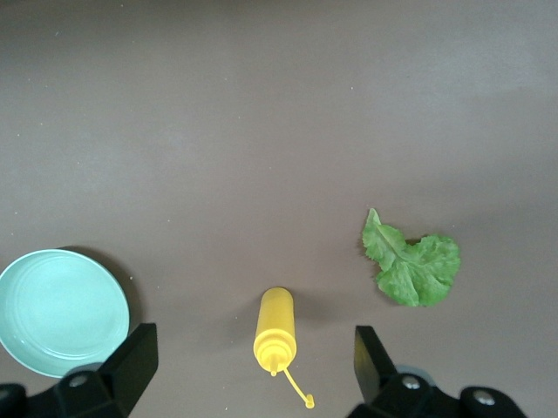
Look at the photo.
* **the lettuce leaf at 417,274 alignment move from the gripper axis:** Right 212mm, down 71mm
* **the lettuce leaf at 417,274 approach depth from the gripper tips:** 317mm
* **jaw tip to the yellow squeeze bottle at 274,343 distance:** 214mm
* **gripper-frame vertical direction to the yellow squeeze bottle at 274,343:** Down
